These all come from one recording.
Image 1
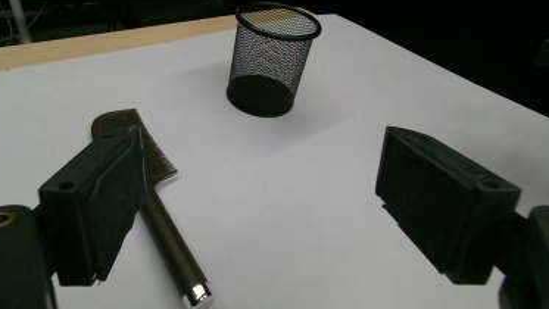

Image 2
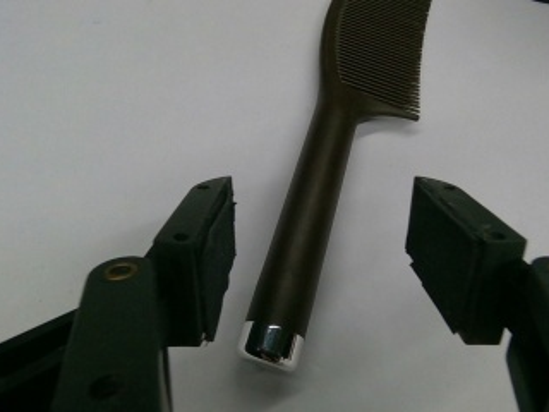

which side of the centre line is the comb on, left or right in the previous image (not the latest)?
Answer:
Left.
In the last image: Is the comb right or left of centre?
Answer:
Right.
